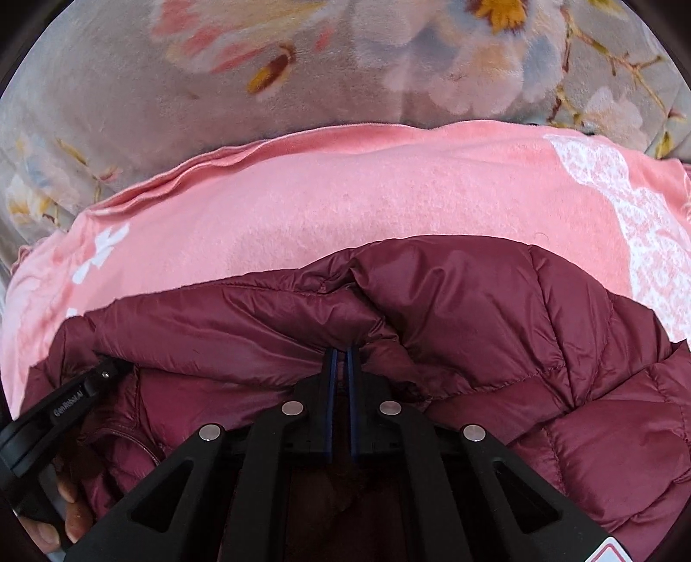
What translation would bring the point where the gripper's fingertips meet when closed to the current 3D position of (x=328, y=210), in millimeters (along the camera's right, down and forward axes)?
(-12, -83, 27)

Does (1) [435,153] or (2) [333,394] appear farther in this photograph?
(1) [435,153]

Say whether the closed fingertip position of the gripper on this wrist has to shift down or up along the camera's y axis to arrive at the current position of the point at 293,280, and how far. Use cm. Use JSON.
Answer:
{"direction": "up", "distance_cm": 4.0}

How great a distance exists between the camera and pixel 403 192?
0.15m

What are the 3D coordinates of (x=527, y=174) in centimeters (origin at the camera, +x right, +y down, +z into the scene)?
(13.3, -8.4, 15.1)

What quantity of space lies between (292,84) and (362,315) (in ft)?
0.59

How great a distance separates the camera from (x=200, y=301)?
0.370 ft

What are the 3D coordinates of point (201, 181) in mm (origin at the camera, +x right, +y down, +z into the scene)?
(-146, -107, 225)

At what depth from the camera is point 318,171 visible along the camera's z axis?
0.600 ft

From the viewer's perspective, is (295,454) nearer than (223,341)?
Yes

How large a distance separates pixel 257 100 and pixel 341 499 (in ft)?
0.82

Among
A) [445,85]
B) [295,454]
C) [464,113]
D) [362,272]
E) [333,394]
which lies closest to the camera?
[295,454]

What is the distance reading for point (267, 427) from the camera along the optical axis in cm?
6.5

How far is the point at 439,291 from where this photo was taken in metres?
0.09

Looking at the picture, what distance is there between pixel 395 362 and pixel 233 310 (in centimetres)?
7.1

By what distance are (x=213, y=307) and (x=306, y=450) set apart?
0.08m

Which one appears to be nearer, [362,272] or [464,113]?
[362,272]

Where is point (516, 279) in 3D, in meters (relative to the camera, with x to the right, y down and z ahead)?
(0.067, -0.004, 0.090)

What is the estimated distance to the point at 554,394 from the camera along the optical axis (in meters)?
0.07

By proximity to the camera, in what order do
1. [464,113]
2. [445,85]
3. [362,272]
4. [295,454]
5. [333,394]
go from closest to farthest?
1. [295,454]
2. [333,394]
3. [362,272]
4. [445,85]
5. [464,113]

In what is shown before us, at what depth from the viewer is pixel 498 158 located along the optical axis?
0.16 m

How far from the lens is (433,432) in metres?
0.06

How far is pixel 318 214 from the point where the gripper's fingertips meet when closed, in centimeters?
8.7

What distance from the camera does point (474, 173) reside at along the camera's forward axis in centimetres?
15.6

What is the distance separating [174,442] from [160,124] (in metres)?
0.25

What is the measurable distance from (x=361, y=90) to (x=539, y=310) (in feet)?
0.64

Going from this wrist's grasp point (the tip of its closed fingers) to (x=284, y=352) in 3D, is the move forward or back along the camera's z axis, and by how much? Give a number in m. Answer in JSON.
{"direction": "back", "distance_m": 0.021}
